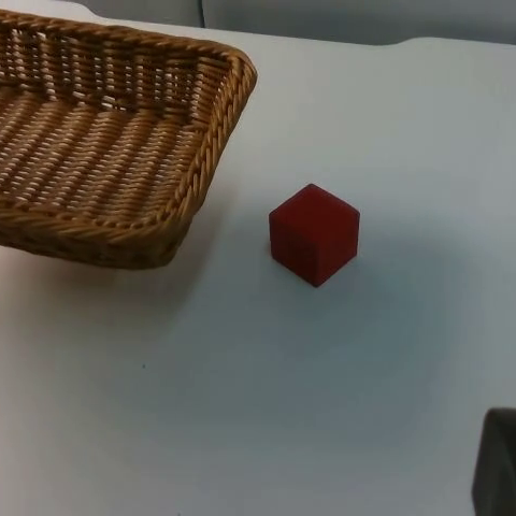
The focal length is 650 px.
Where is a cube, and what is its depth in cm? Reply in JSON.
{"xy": [313, 232], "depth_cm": 47.9}
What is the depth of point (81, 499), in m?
0.401
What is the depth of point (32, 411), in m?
0.443
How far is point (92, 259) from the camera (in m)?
0.395
